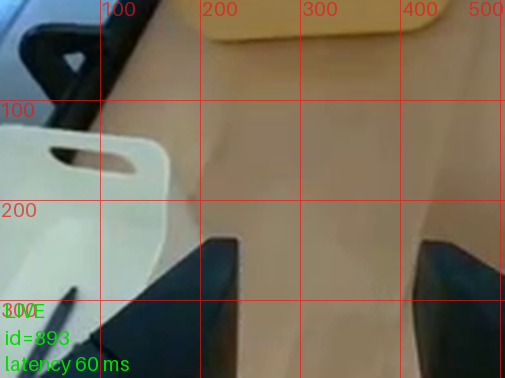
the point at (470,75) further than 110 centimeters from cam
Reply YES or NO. NO.
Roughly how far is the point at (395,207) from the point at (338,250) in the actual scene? 3.9 centimeters.
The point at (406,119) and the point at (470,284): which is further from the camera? The point at (406,119).
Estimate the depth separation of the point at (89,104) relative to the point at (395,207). 11.9 centimeters.
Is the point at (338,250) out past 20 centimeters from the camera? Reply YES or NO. YES.
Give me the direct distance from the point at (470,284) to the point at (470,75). 41.7 centimeters.
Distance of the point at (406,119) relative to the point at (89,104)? 22.0 centimeters.
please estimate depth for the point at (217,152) 51.7 centimeters.
